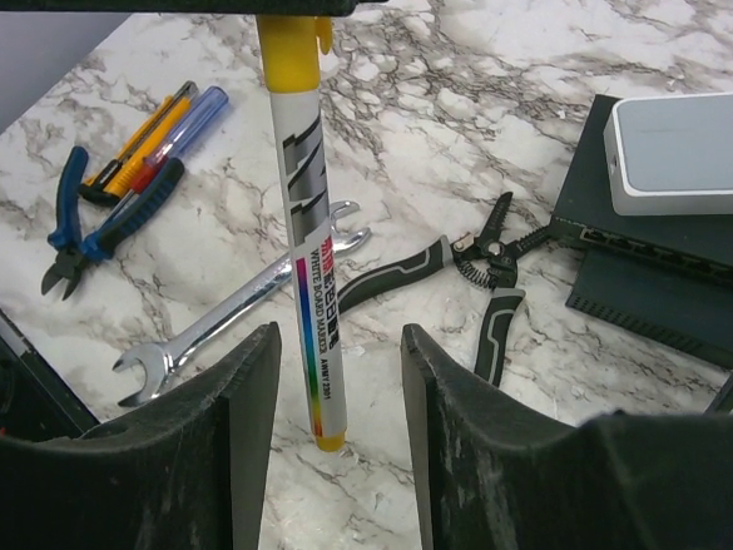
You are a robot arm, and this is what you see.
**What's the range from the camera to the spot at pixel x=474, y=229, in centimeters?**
36 centimeters

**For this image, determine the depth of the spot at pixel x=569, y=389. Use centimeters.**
30 centimeters

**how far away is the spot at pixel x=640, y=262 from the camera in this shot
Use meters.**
0.30 meters

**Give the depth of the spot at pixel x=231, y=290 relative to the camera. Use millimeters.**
373 millimeters

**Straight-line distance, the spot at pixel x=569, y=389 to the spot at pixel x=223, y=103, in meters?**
0.37 meters

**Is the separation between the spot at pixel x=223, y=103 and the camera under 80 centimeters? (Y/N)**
Y

